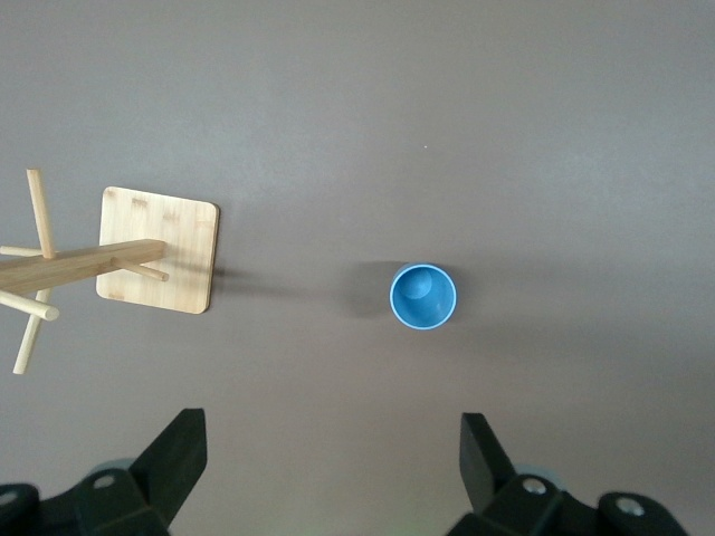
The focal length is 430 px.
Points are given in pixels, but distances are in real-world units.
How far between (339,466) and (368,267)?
31.1cm

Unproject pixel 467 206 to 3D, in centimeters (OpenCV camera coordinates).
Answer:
(14.8, -9.3, 60.1)

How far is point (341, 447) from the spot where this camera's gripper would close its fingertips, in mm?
533

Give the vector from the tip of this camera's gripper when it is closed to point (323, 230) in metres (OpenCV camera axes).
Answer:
(-0.042, -0.122, 0.446)

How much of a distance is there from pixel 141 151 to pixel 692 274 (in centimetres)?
79.4

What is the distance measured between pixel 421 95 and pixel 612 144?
269mm

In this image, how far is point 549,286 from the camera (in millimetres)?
616

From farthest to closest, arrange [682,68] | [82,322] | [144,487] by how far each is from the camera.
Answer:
[82,322], [682,68], [144,487]

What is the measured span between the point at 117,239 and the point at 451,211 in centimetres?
47.1

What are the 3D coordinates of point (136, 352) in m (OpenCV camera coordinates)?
(-0.334, 0.118, 0.641)

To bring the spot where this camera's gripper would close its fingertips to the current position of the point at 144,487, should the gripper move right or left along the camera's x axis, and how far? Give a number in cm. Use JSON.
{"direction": "left", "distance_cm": 4.8}

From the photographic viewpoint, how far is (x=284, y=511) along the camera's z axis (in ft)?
2.21

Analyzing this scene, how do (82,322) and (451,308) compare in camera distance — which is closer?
(451,308)

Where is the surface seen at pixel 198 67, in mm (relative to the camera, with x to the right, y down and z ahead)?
(-219, -277, 580)

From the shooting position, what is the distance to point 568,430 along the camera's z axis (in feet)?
2.12

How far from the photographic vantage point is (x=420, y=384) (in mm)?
640

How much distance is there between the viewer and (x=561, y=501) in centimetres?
10.2

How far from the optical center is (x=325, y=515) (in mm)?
674

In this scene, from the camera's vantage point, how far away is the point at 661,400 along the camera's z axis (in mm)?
637

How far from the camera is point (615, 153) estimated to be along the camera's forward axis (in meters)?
0.59

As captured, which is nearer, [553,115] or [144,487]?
[144,487]

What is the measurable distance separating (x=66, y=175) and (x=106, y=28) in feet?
0.68

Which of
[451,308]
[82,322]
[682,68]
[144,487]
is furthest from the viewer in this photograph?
[82,322]

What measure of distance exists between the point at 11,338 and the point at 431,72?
2.361ft

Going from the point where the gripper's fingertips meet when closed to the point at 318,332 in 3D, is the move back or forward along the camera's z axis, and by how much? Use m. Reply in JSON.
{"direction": "forward", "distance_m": 0.467}

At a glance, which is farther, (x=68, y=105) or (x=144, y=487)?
(x=68, y=105)

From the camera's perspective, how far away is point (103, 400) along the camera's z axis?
65.2cm
